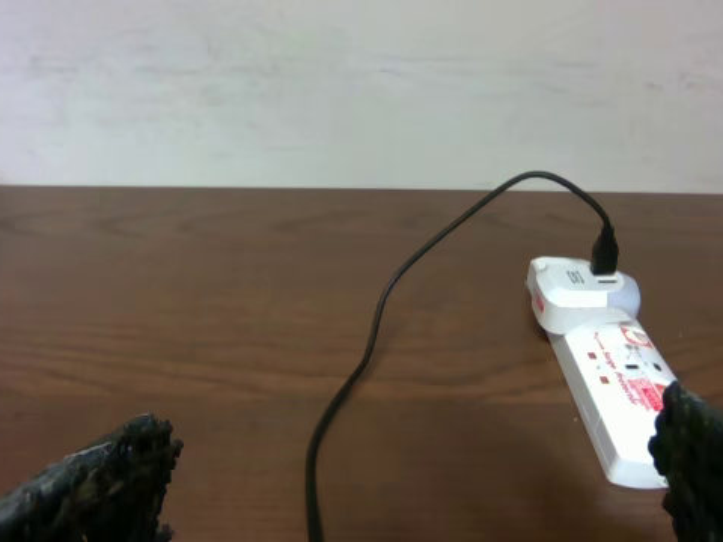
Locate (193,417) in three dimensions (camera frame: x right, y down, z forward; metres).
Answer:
(-0.106, 0.094, 0.319)

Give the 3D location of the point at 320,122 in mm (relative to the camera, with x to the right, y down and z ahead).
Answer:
(-48, -176, 584)

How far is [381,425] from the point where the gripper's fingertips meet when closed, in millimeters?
221

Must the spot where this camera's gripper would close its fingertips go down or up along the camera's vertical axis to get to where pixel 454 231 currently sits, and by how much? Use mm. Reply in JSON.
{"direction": "up", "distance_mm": 78}

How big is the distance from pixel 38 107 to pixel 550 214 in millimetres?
616

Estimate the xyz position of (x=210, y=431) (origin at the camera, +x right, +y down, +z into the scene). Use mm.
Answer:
(-93, 99, 309)

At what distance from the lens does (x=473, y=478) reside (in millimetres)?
271

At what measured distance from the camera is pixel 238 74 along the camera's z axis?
1.844 ft

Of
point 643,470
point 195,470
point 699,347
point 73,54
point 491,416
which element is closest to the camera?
point 643,470

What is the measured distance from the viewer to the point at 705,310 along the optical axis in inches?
15.36

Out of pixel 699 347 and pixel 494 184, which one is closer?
pixel 699 347

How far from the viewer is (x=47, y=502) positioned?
7.0 centimetres

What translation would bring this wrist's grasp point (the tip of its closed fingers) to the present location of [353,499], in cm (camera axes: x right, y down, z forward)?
(-1.1, 8.9, 17.0)

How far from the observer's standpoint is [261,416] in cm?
31.7

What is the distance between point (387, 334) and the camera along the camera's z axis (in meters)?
0.38

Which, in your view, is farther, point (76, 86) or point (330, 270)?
point (76, 86)

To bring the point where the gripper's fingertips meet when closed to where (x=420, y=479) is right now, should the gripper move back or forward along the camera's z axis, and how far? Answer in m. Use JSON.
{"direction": "forward", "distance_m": 0.178}

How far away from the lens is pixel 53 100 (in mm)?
594

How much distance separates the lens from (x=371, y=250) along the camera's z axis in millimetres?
494

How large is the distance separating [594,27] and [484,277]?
0.31 metres

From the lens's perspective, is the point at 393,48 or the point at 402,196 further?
the point at 402,196

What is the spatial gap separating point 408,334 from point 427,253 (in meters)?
0.13

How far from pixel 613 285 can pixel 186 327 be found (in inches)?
12.73

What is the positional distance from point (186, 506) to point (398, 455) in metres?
0.12

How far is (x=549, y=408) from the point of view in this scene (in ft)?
1.02

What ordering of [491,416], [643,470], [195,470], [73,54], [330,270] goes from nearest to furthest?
[643,470]
[195,470]
[491,416]
[330,270]
[73,54]

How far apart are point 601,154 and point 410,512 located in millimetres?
500
